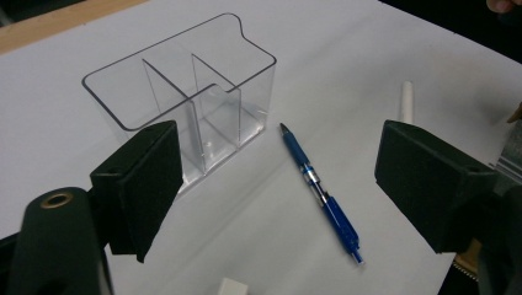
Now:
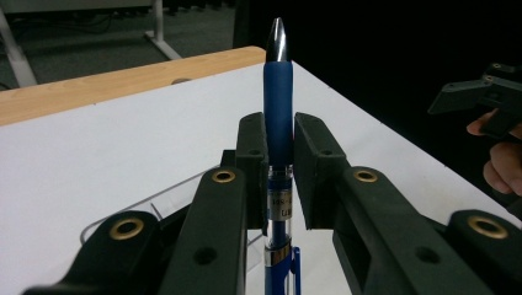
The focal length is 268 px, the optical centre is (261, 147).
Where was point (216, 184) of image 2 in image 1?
on the gripper
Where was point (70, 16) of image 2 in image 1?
out of view
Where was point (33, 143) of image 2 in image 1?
[36, 63]
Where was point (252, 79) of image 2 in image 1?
out of view
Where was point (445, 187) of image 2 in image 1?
[453, 52]
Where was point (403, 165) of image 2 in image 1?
[406, 37]
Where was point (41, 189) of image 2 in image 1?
[54, 99]
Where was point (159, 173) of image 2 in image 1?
hidden
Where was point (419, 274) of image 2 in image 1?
on the gripper
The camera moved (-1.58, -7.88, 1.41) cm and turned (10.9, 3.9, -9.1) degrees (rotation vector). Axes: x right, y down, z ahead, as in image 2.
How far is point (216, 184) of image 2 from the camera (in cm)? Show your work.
In image 1: it moves with the camera, so can't triangulate
Depth ≈ 6.4 cm
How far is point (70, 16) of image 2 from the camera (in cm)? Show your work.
In image 1: out of view, so can't triangulate
Depth ≈ 179.0 cm
